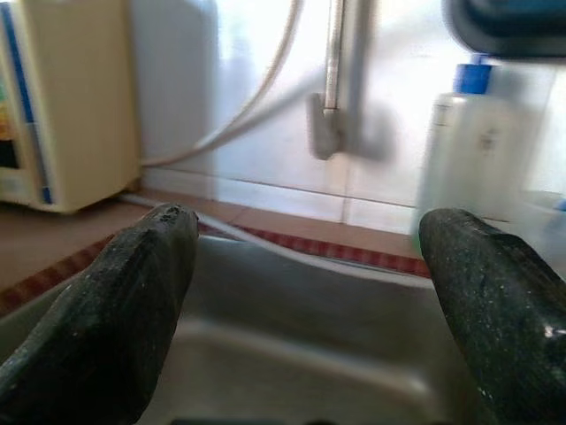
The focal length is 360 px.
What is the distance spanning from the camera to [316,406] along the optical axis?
1.260 feet

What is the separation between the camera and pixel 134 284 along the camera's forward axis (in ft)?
0.213

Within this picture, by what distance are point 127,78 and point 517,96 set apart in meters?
0.472

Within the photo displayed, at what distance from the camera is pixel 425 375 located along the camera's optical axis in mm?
380

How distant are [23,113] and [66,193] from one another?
0.090m

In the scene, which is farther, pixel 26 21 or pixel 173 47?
pixel 173 47

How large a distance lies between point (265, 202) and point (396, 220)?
177 mm

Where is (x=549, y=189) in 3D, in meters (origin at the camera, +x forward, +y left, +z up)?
(0.384, -0.298, 0.020)

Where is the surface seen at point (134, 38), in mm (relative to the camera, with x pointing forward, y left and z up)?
(484, 199, 232)

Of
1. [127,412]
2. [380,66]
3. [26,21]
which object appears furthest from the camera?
[380,66]

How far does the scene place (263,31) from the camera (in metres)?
0.426

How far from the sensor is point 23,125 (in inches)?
14.47

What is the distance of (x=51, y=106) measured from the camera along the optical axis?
1.183 ft

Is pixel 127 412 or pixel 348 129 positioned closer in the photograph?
pixel 127 412

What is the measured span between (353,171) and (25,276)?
365 millimetres

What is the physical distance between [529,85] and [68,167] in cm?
50.0

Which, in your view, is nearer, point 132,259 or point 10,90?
point 132,259

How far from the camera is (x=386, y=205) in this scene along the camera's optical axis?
447 mm

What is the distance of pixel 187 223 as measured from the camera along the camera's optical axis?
92 millimetres

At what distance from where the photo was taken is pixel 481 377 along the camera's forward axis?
71 mm

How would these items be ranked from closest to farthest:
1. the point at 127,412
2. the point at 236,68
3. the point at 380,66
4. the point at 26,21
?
1. the point at 127,412
2. the point at 26,21
3. the point at 380,66
4. the point at 236,68

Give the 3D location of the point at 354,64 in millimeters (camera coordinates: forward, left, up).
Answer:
(399, -84, 162)

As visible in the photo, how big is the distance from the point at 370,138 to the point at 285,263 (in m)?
0.181
